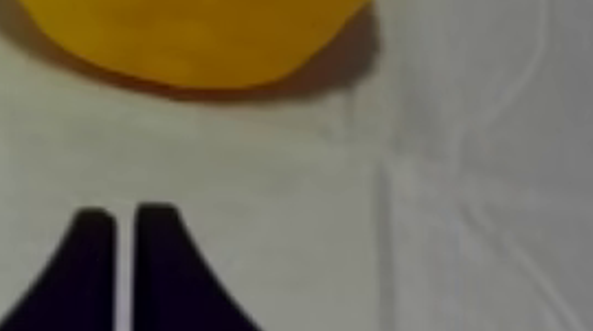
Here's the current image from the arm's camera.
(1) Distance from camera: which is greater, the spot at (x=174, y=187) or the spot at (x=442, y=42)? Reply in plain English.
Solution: Between the spot at (x=174, y=187) and the spot at (x=442, y=42), the more distant from the lens is the spot at (x=442, y=42).
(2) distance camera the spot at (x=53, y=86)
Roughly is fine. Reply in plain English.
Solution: The image puts the spot at (x=53, y=86) at a depth of 33cm.
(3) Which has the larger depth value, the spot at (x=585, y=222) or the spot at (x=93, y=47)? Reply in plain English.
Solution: Of the spot at (x=585, y=222) and the spot at (x=93, y=47), the one with the larger depth is the spot at (x=585, y=222).
